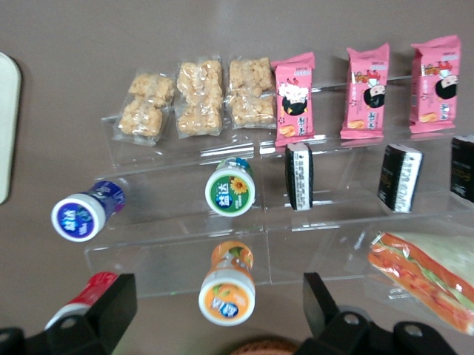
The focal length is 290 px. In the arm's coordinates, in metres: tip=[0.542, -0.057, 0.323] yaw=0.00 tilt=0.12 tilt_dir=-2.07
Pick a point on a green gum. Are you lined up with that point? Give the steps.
Green gum: at (230, 188)
Spot straight below the gripper: (240, 191)
Error right in the image ≈ -0.010 m
Error up in the image ≈ 0.003 m
Image right, in the arm's axes = (cos(yaw), sin(yaw)) = (cos(0.00), sin(0.00)) = (1.000, 0.000)
Image up, in the arm's axes = (-sin(yaw), cos(yaw)) = (0.000, 1.000)
Move = error right × image right + error up × image up = -0.010 × (1.000, 0.000) + 0.003 × (0.000, 1.000) = (-0.010, 0.003) m
Goal = tip + move = (0.542, -0.057) + (-0.010, 0.003) = (0.532, -0.054) m
Distance to move = √((-0.010)² + 0.003²) = 0.010 m
Lined up (within 0.02 m)? 0.010 < 0.02, so yes
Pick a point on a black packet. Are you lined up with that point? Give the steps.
Black packet: at (299, 176)
Spot straight below the gripper: (240, 191)
Error right in the image ≈ 0.069 m
Error up in the image ≈ 0.010 m
Image right, in the arm's axes = (cos(yaw), sin(yaw)) = (cos(0.00), sin(0.00)) = (1.000, 0.000)
Image up, in the arm's axes = (-sin(yaw), cos(yaw)) = (0.000, 1.000)
Move = error right × image right + error up × image up = 0.069 × (1.000, 0.000) + 0.010 × (0.000, 1.000) = (0.069, 0.010) m
Goal = tip + move = (0.542, -0.057) + (0.069, 0.010) = (0.611, -0.047) m
Distance to move = √(0.069² + 0.010²) = 0.070 m
Lined up (within 0.02 m)? 0.070 ≥ 0.02, so no
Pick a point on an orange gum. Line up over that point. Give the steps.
Orange gum: at (227, 288)
Spot straight below the gripper: (240, 191)
Error right in the image ≈ -0.010 m
Error up in the image ≈ -0.079 m
Image right, in the arm's axes = (cos(yaw), sin(yaw)) = (cos(0.00), sin(0.00)) = (1.000, 0.000)
Image up, in the arm's axes = (-sin(yaw), cos(yaw)) = (0.000, 1.000)
Move = error right × image right + error up × image up = -0.010 × (1.000, 0.000) + (-0.079) × (0.000, 1.000) = (-0.010, -0.079) m
Goal = tip + move = (0.542, -0.057) + (-0.010, -0.079) = (0.532, -0.136) m
Distance to move = √((-0.010)² + (-0.079)²) = 0.080 m
Lined up before moving (within 0.02 m)? 0.080 ≥ 0.02, so no
